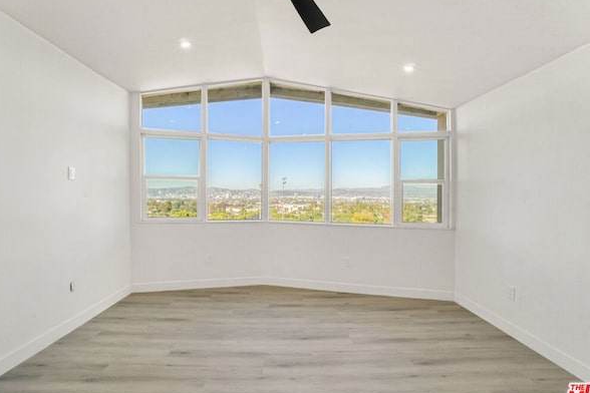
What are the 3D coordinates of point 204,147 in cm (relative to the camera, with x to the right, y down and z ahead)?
(-125, -67, 494)

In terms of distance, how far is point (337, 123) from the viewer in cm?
494

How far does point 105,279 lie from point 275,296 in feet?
6.48

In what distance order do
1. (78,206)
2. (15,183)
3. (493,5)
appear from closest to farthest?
(493,5)
(15,183)
(78,206)

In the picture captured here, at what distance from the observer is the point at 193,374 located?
8.29ft

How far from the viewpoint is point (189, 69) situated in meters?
4.20

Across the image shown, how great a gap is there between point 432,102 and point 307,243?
2.39m

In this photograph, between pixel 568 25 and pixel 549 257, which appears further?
pixel 549 257

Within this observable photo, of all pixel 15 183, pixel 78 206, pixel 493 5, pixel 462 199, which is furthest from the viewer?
pixel 462 199

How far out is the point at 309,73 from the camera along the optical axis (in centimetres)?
441

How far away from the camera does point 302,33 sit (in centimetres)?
331

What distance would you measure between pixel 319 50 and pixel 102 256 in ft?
10.5

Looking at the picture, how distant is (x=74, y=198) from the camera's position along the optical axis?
135 inches

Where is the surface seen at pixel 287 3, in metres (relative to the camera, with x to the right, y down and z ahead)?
(-0.06, -1.53, 2.87)

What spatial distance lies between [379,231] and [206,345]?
2.57m

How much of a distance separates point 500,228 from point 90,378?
370 centimetres

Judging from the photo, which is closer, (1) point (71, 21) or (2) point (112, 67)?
(1) point (71, 21)

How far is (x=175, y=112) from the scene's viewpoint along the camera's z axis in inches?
193

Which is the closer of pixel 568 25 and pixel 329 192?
pixel 568 25

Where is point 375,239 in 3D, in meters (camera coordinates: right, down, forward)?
(1.04, 0.55, 4.63)

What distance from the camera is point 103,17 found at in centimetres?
276

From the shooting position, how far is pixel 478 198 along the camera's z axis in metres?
3.93

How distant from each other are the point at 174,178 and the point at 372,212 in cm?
271
